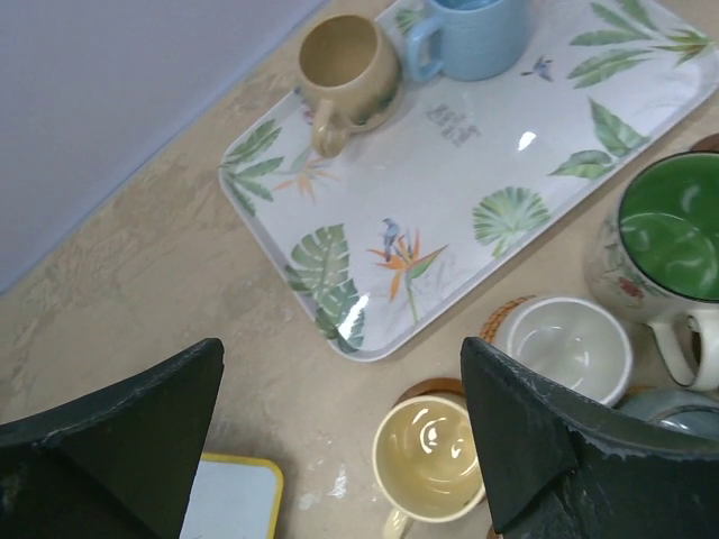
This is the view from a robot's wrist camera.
How much reach is still needed along the approach axis to get level with the yellow cup @ (365,90)?
Answer: 0.309 meters
The yellow cup @ (365,90) left of the gripper?
Answer: no
